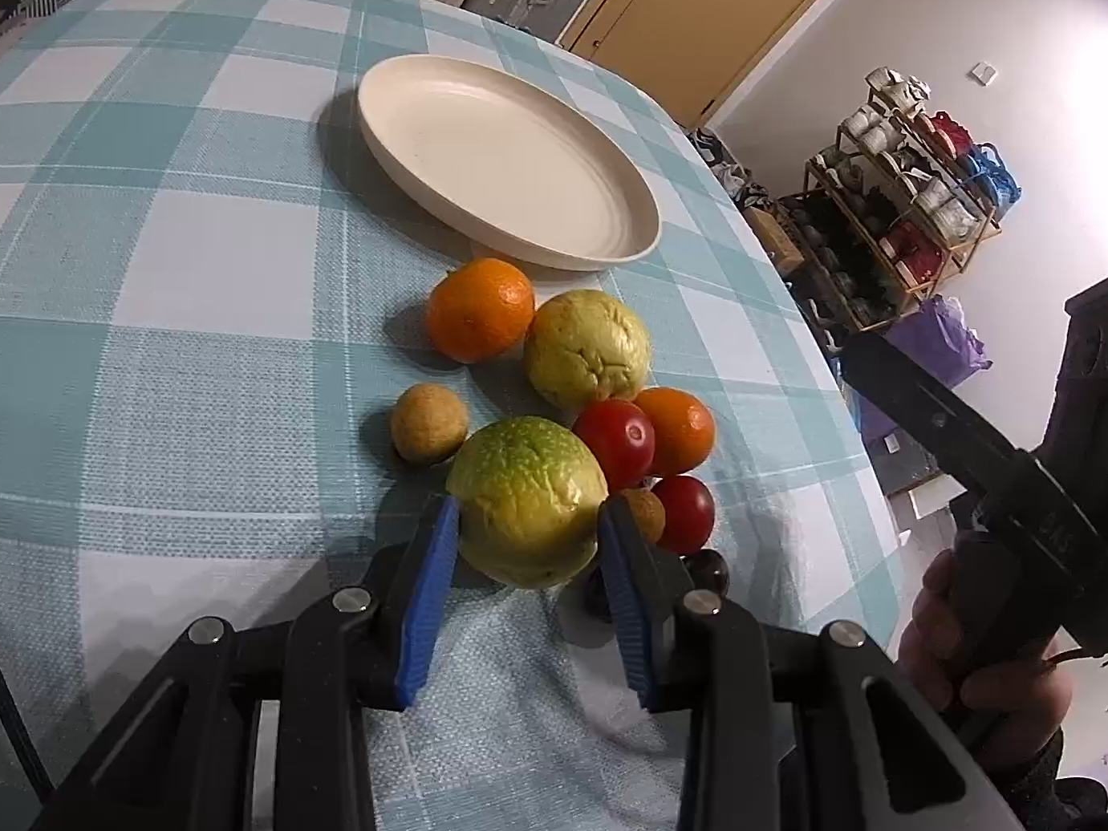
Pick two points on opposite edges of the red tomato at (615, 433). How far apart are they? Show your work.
True size ≈ 3.0 cm
Endpoints: (596, 401), (642, 477)
Size in the image = sqrt((642 - 596)^2 + (477 - 401)^2) = 89 px
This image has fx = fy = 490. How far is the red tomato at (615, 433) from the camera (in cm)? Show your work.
Distance from the camera = focal length * true size / size in the image = 490 * 3.0 / 89 = 16.5 cm
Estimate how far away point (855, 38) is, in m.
1.610
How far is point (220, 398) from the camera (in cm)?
13.7
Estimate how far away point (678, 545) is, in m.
0.173
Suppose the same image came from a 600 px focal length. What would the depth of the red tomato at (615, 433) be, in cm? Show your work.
Distance from the camera = focal length * true size / size in the image = 600 * 3.0 / 89 = 20.2 cm
